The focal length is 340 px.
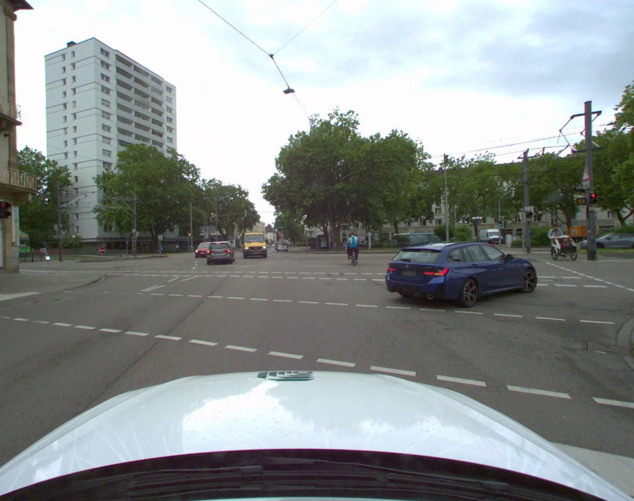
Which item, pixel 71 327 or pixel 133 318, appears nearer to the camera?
pixel 71 327

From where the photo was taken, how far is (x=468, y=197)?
65.0 metres

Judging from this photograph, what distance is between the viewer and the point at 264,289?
1076cm

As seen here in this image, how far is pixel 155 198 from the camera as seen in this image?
5801 centimetres

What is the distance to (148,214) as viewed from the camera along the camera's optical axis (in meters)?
59.4

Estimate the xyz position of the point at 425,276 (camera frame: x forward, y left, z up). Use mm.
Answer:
(7763, -2301, -549)

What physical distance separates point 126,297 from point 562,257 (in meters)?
21.6

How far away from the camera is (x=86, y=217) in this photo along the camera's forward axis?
225 ft

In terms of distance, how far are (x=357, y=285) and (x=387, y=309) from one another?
145 inches

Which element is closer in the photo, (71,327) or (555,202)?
(71,327)

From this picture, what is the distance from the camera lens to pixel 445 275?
766 cm

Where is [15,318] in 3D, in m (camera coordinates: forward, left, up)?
(6.97, 6.78, -1.50)

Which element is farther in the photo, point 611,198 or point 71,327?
point 611,198

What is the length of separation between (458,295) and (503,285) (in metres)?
1.92

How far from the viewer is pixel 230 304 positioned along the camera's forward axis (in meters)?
8.28

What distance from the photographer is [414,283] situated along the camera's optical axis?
7.92m

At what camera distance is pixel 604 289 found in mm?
10283

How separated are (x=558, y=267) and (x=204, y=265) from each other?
18918 millimetres

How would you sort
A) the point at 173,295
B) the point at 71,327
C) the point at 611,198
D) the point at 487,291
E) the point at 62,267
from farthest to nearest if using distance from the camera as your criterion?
1. the point at 611,198
2. the point at 62,267
3. the point at 173,295
4. the point at 487,291
5. the point at 71,327

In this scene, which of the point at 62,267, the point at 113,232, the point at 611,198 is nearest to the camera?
the point at 62,267

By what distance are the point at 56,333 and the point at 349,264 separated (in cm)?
1577

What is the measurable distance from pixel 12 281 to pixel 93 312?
34.4ft

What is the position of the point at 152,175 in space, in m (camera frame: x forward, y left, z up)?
(57.62, 29.58, 13.15)
